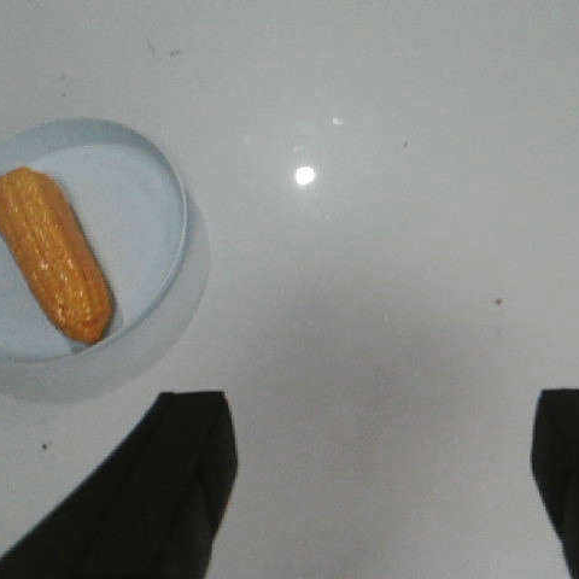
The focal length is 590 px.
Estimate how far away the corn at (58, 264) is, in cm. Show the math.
Real size ≈ 12.6 cm
Edges: (9, 173), (99, 340)
Size in the image = √((99 - 9)² + (340 - 173)²) = 190 px
Distance from the camera = focal length · real size / size in the image = 590 · 12.6 / 190 = 39.1 cm
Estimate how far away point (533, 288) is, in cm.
37.0
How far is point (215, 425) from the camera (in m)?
0.100
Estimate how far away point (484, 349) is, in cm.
36.0
